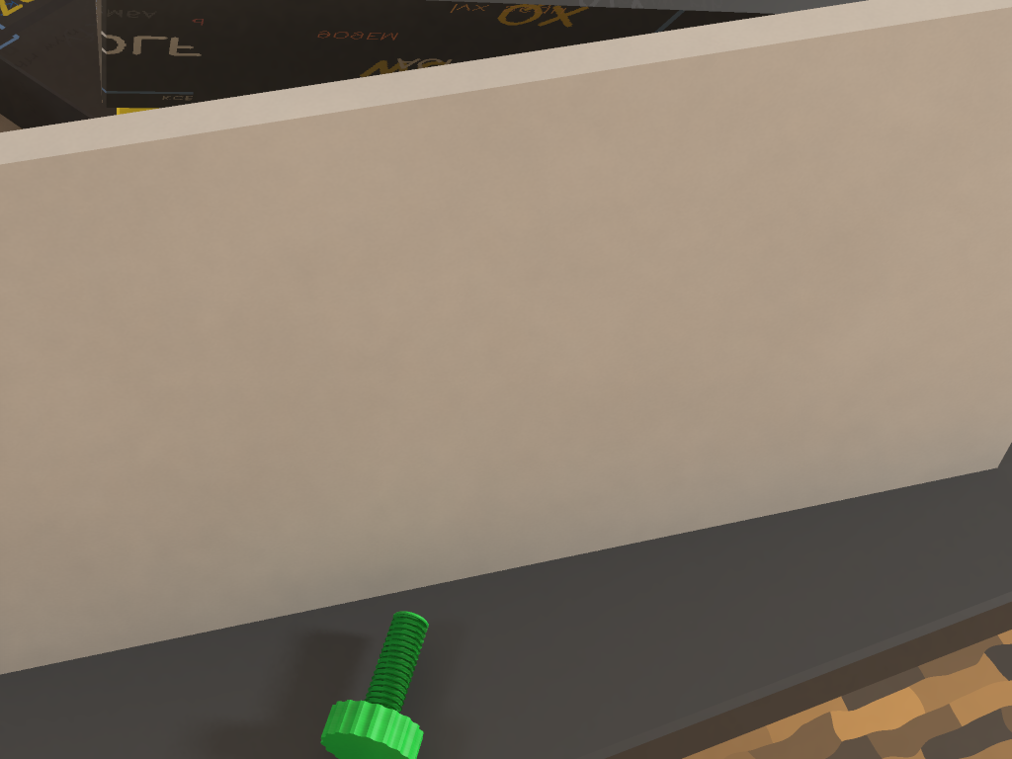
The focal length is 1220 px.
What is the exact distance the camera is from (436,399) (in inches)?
10.82

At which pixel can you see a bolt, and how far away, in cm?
[385, 697], 30.5 cm

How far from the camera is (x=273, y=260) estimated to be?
0.753ft

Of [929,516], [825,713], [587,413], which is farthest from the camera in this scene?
[825,713]

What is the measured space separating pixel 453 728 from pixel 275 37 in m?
0.18

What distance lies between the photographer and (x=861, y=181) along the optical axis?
9.82 inches

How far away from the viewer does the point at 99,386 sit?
0.807ft

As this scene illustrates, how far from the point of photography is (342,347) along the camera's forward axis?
9.98 inches

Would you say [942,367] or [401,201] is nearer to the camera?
[401,201]

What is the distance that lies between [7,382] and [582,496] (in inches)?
5.80

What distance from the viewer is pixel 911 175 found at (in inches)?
9.90

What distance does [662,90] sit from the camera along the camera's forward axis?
0.22 meters

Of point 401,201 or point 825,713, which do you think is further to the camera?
point 825,713

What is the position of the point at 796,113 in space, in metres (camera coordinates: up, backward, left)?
(0.050, -0.230, -0.055)

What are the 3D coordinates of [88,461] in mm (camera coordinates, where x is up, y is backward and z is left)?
(-18, -264, 90)

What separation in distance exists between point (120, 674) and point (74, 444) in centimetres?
9.5

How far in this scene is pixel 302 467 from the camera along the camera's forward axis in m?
0.28

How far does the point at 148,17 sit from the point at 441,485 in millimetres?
132
